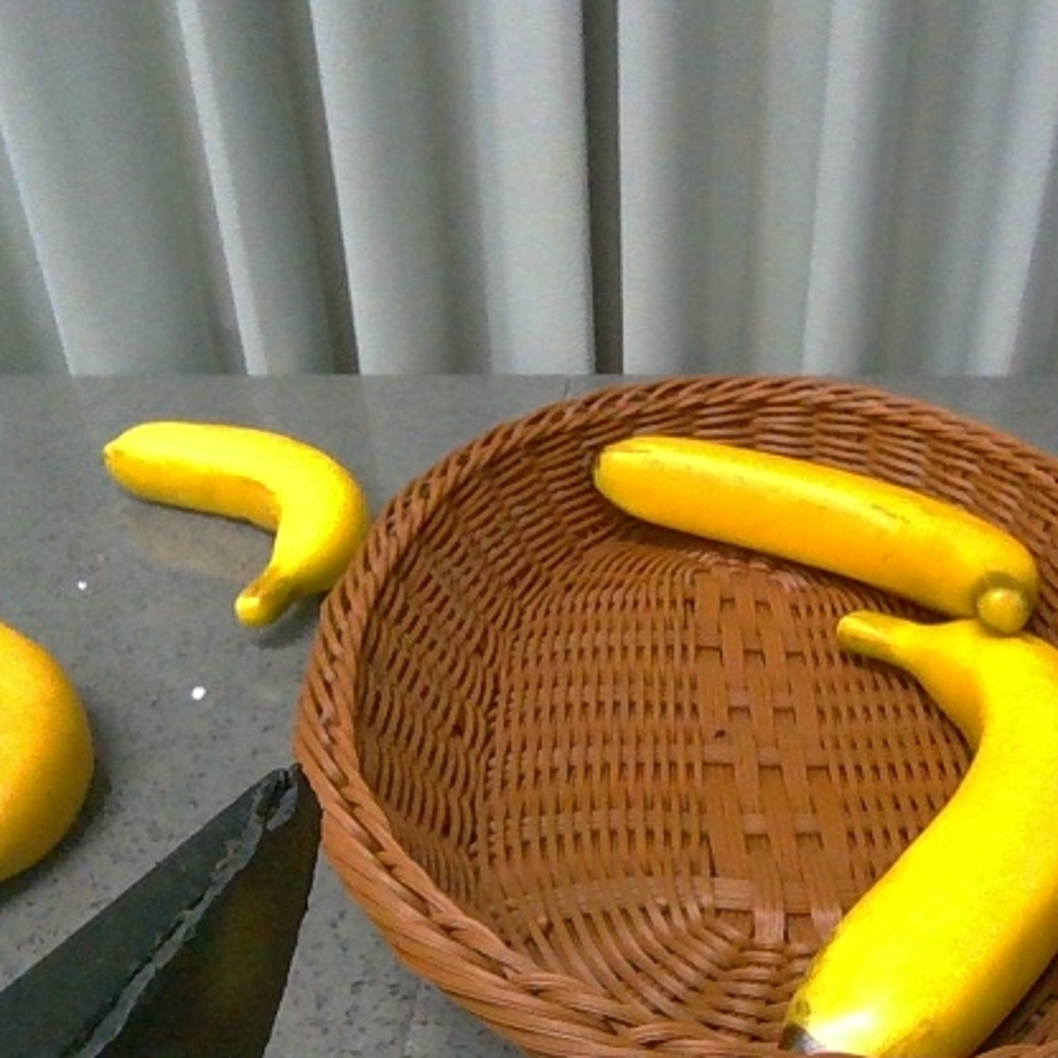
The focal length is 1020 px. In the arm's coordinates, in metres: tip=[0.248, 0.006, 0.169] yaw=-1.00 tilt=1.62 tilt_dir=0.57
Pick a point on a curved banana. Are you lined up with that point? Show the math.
Curved banana: at (927, 965)
Spot straight below the gripper: below the image
Gap right in the image: about 0.054 m
Gap up in the image: about 0.070 m
Image right, in the arm's axes = (cos(yaw), sin(yaw)) = (cos(-1.00), sin(-1.00)) = (0.540, -0.841)
Image up, in the arm's axes = (-sin(yaw), cos(yaw)) = (0.841, 0.540)
Move = gap right * image right + gap up * image up = 0.054 * (0.540, -0.841) + 0.070 * (0.841, 0.540) = (0.088, -0.008) m
Goal = tip + move = (0.248, 0.006) + (0.088, -0.008) = (0.336, -0.002) m
Length of the move = sqrt(0.088^2 + (-0.008)^2) = 0.088 m
Lined up (within 0.02 m)? 0.088 >= 0.02, so no
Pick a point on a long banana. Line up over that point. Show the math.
Long banana: at (876, 532)
Spot straight below the gripper: below the image
Gap right in the image: about 0.085 m
Gap up in the image: about 0.254 m
Image right, in the arm's axes = (cos(yaw), sin(yaw)) = (cos(-1.00), sin(-1.00)) = (0.540, -0.841)
Image up, in the arm's axes = (-sin(yaw), cos(yaw)) = (0.841, 0.540)
Move = gap right * image right + gap up * image up = 0.085 * (0.540, -0.841) + 0.254 * (0.841, 0.540) = (0.260, 0.066) m
Goal = tip + move = (0.248, 0.006) + (0.260, 0.066) = (0.508, 0.072) m
Length of the move = sqrt(0.260^2 + 0.066^2) = 0.268 m
Lined up already (within 0.02 m)? 0.268 >= 0.02, so no
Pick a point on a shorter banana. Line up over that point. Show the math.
Shorter banana: at (270, 481)
Spot straight below the gripper: below the image
Gap right in the image: about -0.164 m
Gap up in the image: about 0.333 m
Image right, in the arm's axes = (cos(yaw), sin(yaw)) = (cos(-1.00), sin(-1.00)) = (0.540, -0.841)
Image up, in the arm's axes = (-sin(yaw), cos(yaw)) = (0.841, 0.540)
Move = gap right * image right + gap up * image up = -0.164 * (0.540, -0.841) + 0.333 * (0.841, 0.540) = (0.191, 0.318) m
Goal = tip + move = (0.248, 0.006) + (0.191, 0.318) = (0.439, 0.324) m
Length of the move = sqrt(0.191^2 + 0.318^2) = 0.371 m
Lined up already (within 0.02 m)? 0.371 >= 0.02, so no
